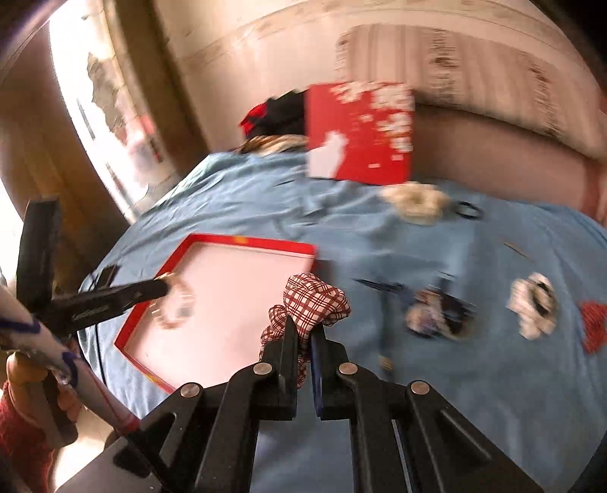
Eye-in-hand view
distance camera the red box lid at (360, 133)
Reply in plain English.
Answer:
The z-distance from the camera to the red box lid at (360, 133) is 42 centimetres.
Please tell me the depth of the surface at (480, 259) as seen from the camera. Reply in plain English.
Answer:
In this image, the depth of the surface at (480, 259) is roughly 27 centimetres.
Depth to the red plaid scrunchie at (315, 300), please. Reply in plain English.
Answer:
From the lens, the red plaid scrunchie at (315, 300) is about 12 centimetres away.
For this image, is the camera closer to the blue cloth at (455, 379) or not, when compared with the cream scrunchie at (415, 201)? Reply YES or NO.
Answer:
YES
